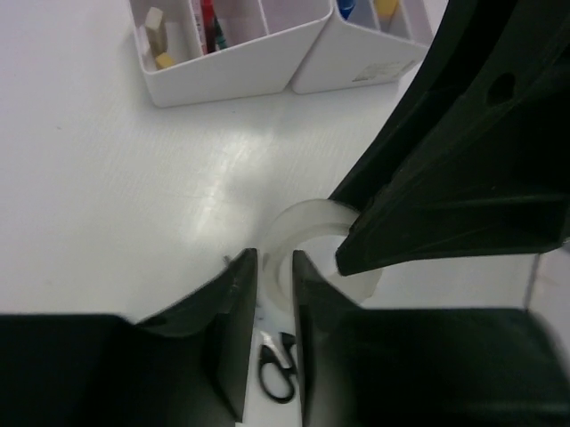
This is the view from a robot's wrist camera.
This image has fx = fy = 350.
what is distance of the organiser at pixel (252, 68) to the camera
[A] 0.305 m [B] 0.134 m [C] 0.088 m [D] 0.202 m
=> A
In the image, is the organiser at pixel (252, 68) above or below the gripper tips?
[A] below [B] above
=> B
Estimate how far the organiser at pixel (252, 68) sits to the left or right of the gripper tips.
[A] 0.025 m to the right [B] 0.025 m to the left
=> B
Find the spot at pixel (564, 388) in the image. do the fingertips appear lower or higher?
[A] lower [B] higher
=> B
